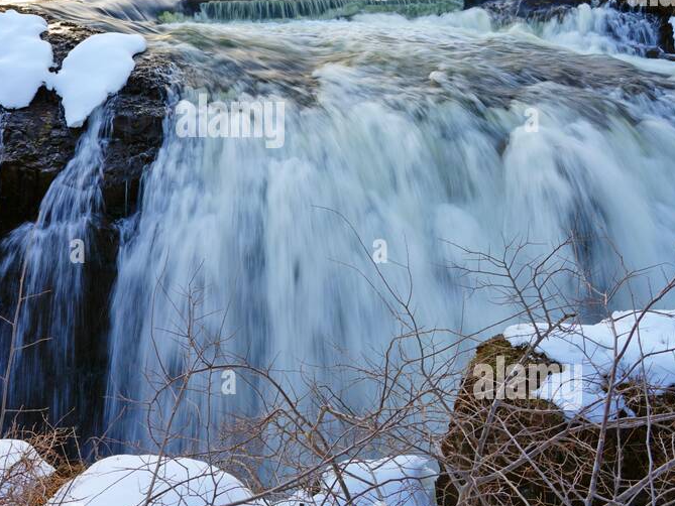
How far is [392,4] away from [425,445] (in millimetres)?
8998

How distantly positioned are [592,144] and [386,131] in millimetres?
1907

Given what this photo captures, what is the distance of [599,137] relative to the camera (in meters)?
7.78

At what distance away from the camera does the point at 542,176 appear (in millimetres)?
7259

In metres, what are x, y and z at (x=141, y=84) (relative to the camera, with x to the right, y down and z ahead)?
(-1.82, -1.57, 7.08)

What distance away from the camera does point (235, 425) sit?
4.36 m

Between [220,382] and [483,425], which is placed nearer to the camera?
[483,425]

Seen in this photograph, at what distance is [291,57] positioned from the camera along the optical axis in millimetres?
9031

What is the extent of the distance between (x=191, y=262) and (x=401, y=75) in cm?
369

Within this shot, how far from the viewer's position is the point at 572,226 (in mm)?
7046

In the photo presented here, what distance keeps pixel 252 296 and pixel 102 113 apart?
2143 mm

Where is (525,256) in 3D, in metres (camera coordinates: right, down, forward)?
(1.54, 0.01, 6.93)

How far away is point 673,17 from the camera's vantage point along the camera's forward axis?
1076cm

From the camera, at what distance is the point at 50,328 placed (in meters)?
6.17

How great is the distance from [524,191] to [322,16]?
536 centimetres

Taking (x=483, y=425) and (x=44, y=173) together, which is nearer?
(x=483, y=425)

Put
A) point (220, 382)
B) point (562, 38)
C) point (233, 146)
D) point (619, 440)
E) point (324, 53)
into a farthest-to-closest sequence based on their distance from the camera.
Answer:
point (562, 38)
point (324, 53)
point (233, 146)
point (220, 382)
point (619, 440)

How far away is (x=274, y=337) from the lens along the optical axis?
20.2ft

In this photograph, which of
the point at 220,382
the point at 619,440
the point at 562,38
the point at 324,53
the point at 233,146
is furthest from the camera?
the point at 562,38

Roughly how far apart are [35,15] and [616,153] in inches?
234

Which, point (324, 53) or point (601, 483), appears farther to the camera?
point (324, 53)

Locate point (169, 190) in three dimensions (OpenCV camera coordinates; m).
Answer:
(-1.41, -0.52, 6.48)

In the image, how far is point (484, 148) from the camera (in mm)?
7488
